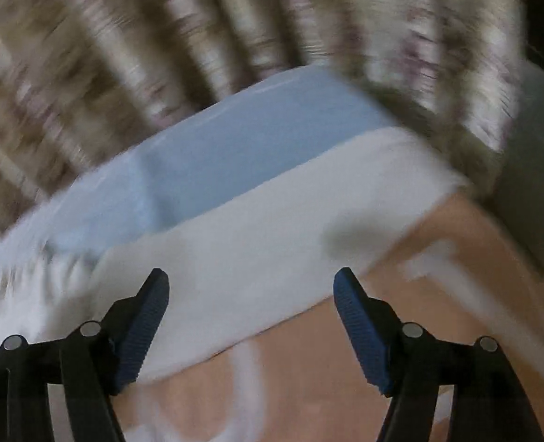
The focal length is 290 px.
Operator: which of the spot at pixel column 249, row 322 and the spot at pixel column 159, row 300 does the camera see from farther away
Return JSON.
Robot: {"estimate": "spot at pixel column 249, row 322"}
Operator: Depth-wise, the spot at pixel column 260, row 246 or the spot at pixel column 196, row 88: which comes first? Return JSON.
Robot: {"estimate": "spot at pixel column 260, row 246"}
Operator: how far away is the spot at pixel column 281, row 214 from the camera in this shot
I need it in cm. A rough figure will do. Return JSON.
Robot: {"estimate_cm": 22}
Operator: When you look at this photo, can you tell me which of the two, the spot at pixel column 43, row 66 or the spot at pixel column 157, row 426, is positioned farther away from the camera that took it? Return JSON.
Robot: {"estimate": "spot at pixel column 43, row 66"}
